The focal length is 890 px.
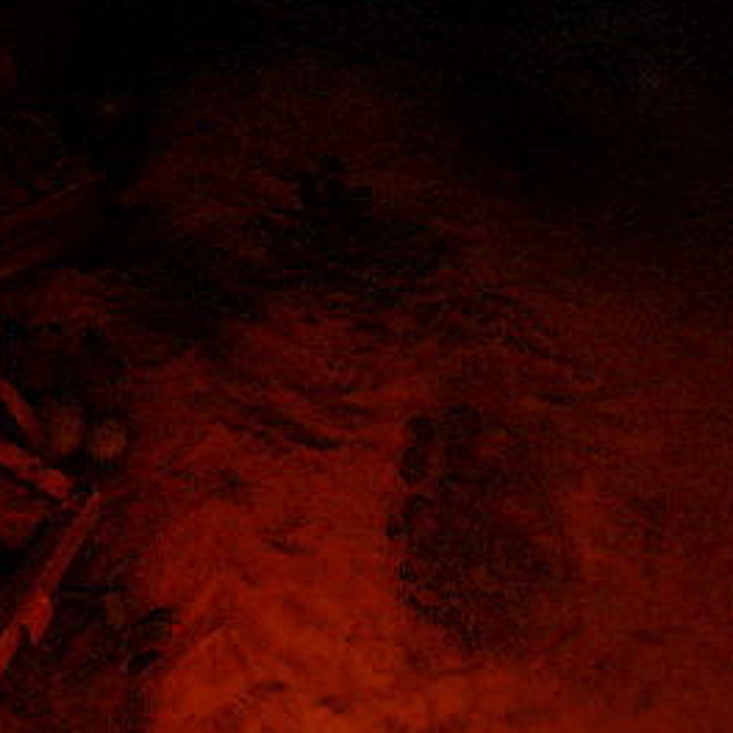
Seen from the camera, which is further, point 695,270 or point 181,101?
point 695,270

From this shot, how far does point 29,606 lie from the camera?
2.43 meters

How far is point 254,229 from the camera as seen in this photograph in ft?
16.5

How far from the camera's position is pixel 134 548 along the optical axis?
408cm

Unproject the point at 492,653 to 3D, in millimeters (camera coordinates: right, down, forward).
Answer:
(512, 1204, 4409)

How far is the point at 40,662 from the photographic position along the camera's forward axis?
369 centimetres

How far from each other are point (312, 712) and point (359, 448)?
119cm

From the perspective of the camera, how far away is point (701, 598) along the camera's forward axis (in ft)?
16.1

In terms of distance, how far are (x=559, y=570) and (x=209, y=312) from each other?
210 cm

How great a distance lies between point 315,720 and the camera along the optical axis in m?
4.02

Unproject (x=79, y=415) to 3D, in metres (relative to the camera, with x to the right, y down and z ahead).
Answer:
(-1.32, 0.20, 4.03)

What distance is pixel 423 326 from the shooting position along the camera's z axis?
5121 mm

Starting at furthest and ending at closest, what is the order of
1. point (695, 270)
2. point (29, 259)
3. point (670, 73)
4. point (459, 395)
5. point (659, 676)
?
point (670, 73) → point (695, 270) → point (459, 395) → point (659, 676) → point (29, 259)

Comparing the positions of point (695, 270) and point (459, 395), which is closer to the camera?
point (459, 395)

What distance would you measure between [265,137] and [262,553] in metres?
2.52

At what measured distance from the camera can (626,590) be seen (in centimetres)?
478

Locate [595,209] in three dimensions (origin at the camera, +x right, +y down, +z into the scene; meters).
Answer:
(1.45, -1.06, 5.95)

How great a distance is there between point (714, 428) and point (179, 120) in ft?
11.6

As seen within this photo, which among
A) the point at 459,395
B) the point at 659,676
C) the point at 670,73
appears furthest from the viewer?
the point at 670,73

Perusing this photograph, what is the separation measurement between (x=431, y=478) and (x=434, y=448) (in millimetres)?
167

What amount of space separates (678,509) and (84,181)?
3441 mm

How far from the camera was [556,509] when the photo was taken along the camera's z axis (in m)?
4.85

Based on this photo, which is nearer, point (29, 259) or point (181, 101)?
point (29, 259)
